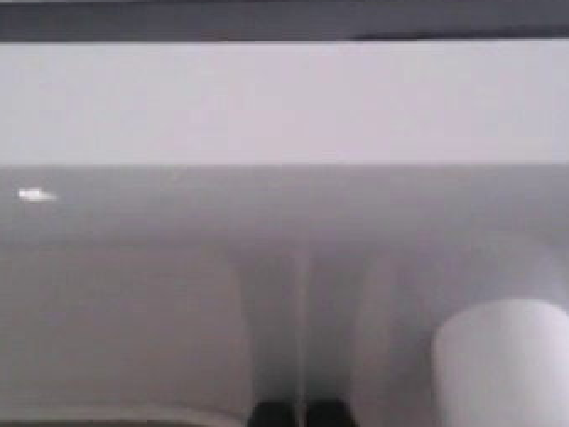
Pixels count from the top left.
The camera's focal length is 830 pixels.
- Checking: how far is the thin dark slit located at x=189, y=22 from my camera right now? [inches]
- 5 inches
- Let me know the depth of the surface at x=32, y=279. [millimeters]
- 100 millimeters
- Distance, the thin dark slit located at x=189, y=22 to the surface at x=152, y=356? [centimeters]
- 5 centimeters
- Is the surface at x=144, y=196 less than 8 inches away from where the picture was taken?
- Yes
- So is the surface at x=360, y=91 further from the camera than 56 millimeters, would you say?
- Yes
